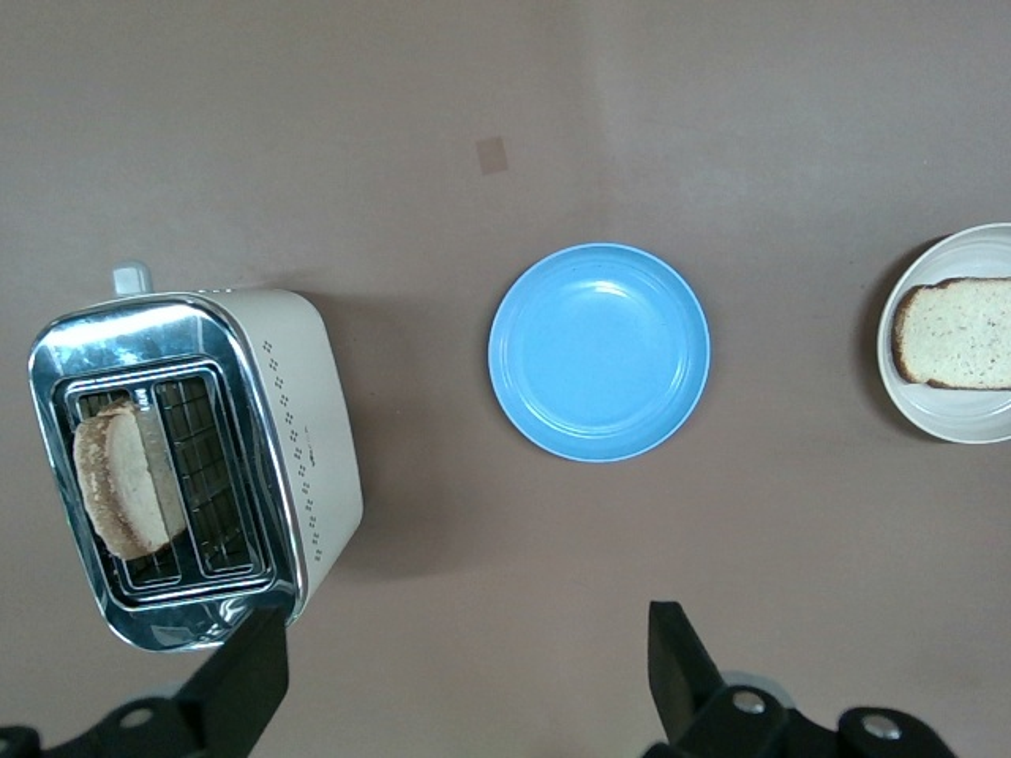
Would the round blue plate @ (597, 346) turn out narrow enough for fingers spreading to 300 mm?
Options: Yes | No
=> Yes
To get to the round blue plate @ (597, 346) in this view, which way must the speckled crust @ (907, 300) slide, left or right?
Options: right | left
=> left
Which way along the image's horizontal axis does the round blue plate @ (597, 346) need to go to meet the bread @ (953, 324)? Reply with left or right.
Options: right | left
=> right
